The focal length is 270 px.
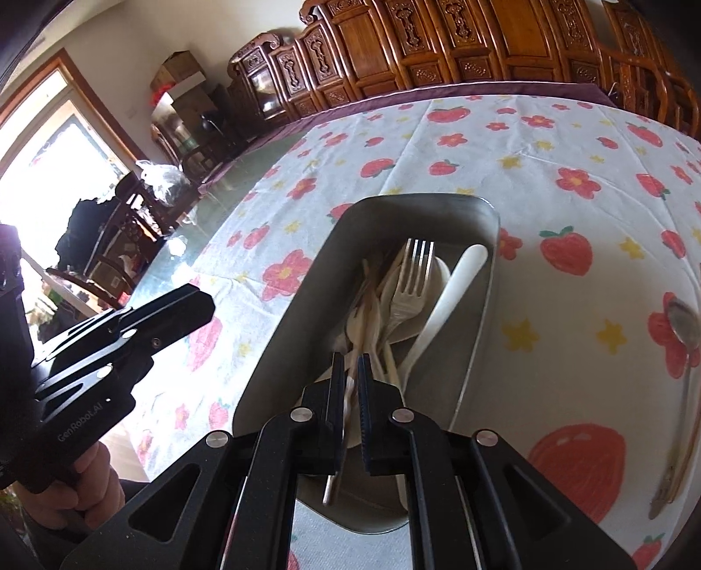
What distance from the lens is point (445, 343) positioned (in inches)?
6.76

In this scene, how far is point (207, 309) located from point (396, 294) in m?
0.124

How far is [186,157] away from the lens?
4.260 feet

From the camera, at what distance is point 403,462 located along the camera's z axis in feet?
0.216

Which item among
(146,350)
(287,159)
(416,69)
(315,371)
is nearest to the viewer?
(146,350)

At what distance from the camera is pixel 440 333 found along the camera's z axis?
17.7 cm

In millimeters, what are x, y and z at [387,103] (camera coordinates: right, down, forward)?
(149, -752, 852)

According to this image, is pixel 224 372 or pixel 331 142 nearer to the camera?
pixel 224 372

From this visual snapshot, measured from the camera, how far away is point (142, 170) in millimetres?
1369

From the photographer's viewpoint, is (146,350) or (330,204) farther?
(330,204)

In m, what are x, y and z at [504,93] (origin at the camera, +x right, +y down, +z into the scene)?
(0.507, -0.657, 0.579)

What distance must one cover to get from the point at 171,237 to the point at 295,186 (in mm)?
492

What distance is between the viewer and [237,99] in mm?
1364

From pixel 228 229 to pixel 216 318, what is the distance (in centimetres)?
21.3

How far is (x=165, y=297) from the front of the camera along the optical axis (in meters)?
0.127

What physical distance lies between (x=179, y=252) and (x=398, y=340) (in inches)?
22.64

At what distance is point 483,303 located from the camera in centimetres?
17.4

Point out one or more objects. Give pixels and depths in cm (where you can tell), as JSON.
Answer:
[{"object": "wooden chopstick", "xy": [349, 394]}, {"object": "steel fork", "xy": [414, 272], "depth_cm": 18.4}, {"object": "metal spoon", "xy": [684, 320]}, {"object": "metal tray", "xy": [285, 333], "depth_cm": 17.5}, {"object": "white spoon", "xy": [451, 289], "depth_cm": 14.8}]
